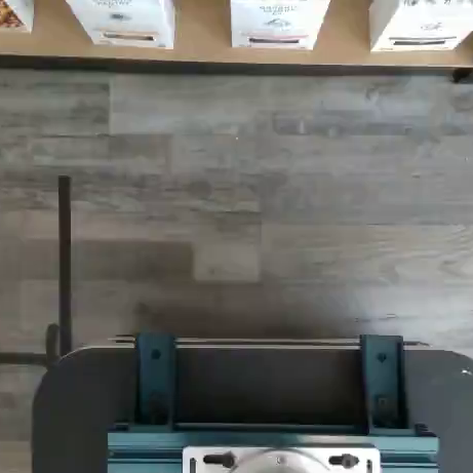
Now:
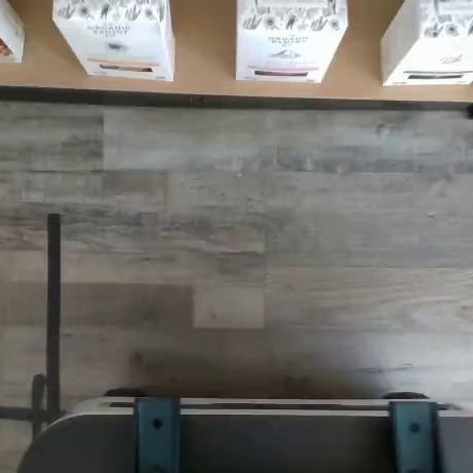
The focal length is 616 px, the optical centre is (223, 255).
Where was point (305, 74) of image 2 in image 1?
[296, 41]
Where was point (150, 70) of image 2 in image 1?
[151, 38]
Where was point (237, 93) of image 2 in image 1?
[233, 60]
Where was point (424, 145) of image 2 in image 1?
[411, 109]
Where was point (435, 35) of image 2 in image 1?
[414, 3]
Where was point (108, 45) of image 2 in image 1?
[111, 15]
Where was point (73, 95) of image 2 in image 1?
[80, 64]
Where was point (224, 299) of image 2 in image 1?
[222, 254]
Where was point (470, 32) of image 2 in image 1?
[446, 0]
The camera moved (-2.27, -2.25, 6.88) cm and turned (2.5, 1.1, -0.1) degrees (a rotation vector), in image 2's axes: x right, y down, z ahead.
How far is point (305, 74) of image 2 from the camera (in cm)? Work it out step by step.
In image 1: (296, 41)
Lens distortion: small
Corrected for the turn = (296, 41) rotated by (-2.5, -1.1, 0.1) degrees = (283, 71)
Disparity in x = 283 - 305 = -22 px
Pixels from centre = 283 - 223 = 60 px
Depth = (focal length · move right - pixels from centre · move ahead) / disparity = (616 · (-2.27) - 60 · 6.88) / (-22) = (-1398.32 - 412.8) / (-22) = -1811.12 / (-22) = 82.3 cm
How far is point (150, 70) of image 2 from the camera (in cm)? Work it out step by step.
In image 1: (151, 38)
Lens distortion: small
Corrected for the turn = (151, 38) rotated by (-2.5, -1.1, 0.1) degrees = (140, 67)
Disparity in x = 140 - 150 = -10 px
Pixels from centre = 140 - 223 = -83 px
Depth = (focal length · move right - pixels from centre · move ahead) / disparity = (616 · (-2.27) - (-83) · 6.88) / (-10) = (-1398.32 - (-571.04)) / (-10) = -827.28 / (-10) = 82.7 cm
